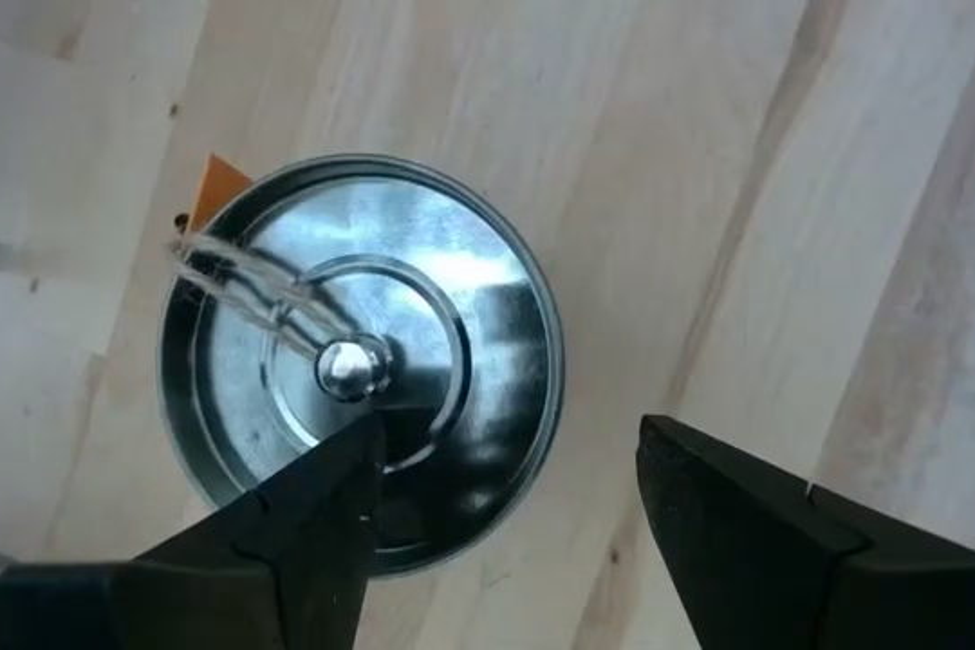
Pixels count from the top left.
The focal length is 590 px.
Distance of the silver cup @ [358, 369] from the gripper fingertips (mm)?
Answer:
Around 30 millimeters
